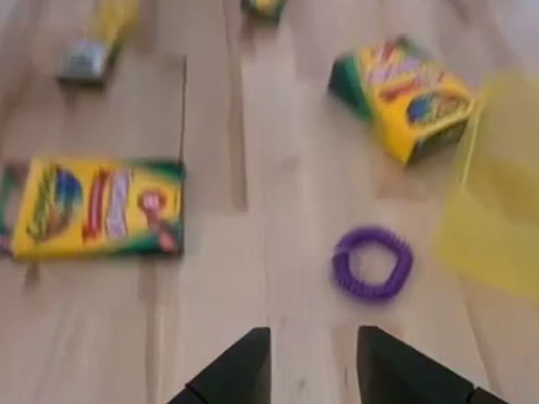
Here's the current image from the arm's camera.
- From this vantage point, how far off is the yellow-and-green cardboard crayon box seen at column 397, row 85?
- It's roughly 14.1 inches from the lens.
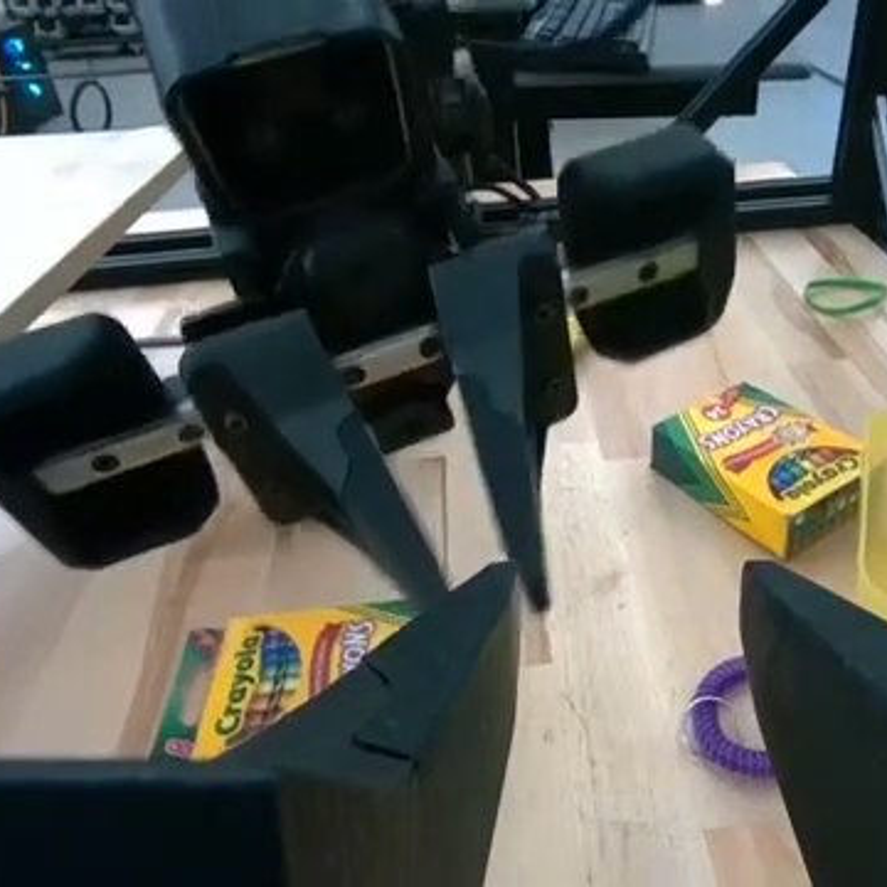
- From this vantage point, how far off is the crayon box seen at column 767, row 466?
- It's roughly 15.6 inches from the lens.
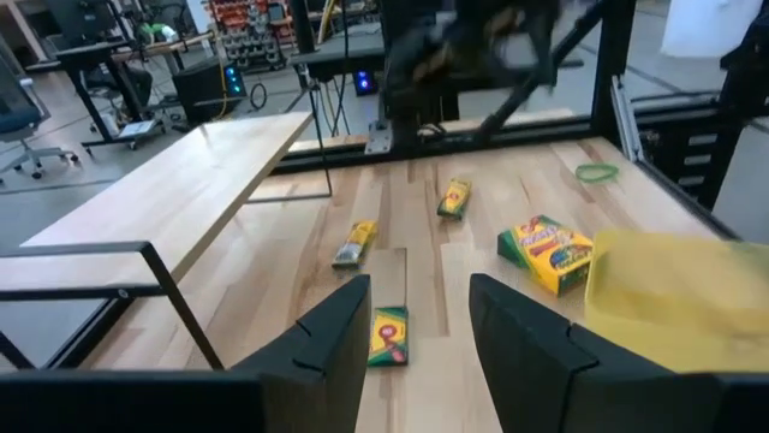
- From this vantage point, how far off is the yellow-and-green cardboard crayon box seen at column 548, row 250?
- It's roughly 17.0 inches from the lens.
